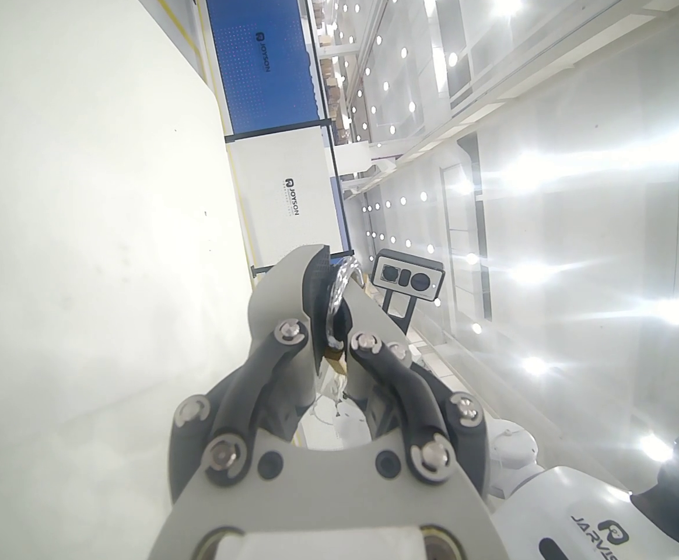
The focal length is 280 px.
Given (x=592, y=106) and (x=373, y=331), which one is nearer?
(x=373, y=331)

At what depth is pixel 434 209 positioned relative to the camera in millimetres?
5730

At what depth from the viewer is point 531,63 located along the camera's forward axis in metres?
3.087

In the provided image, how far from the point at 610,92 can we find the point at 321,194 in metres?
3.322

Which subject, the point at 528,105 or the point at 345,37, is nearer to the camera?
the point at 528,105

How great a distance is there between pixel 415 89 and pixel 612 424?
6174 mm

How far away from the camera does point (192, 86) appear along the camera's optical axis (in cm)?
47.6

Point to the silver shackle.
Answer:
(342, 279)

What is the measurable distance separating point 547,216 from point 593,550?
4.391 metres

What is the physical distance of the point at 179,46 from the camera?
208.2 cm

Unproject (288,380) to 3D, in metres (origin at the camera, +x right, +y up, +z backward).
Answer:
(-0.016, -0.031, -0.087)

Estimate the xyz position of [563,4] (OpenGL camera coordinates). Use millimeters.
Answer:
(2422, 2958, -2597)

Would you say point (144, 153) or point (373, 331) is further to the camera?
point (144, 153)

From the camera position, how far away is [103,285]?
0.710 feet

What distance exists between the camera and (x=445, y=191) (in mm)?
5346

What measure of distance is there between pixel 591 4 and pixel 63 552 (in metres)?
4.564

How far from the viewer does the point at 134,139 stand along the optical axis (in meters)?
0.283

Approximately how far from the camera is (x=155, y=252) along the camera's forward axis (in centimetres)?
29.8
